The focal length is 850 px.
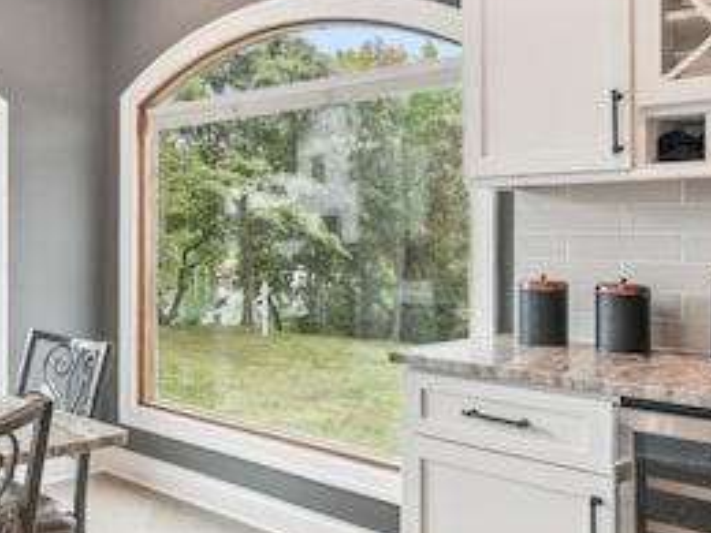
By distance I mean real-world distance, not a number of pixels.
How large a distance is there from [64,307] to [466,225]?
2207 millimetres

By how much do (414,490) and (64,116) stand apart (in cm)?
283

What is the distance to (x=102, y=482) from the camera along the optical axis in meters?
4.36

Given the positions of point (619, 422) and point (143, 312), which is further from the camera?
point (143, 312)

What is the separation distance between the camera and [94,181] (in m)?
4.47

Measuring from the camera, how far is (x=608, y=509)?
225 cm

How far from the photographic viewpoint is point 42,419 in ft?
5.64

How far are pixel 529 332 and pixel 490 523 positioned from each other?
2.07 ft

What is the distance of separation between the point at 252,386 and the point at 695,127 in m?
2.30

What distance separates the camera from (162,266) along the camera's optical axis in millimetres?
4444

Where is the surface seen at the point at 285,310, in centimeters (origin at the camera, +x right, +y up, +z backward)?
(-34, -20, -403)

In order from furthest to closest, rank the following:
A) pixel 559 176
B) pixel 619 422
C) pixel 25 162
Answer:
pixel 25 162 > pixel 559 176 > pixel 619 422

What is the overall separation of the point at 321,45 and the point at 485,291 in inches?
53.2

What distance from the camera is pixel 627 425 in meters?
2.23

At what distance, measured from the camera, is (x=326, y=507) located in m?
3.65

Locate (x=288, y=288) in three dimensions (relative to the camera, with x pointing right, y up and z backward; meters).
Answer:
(-0.33, -0.10, -4.01)

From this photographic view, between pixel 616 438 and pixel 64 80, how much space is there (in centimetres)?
330

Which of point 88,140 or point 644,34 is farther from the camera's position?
point 88,140

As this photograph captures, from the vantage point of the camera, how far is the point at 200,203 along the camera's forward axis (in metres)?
4.30

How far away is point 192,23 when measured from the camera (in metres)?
4.07

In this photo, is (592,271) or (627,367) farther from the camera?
(592,271)

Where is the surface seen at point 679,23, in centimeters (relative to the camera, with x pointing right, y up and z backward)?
(82, 65, -248)

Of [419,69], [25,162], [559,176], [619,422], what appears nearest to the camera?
[619,422]
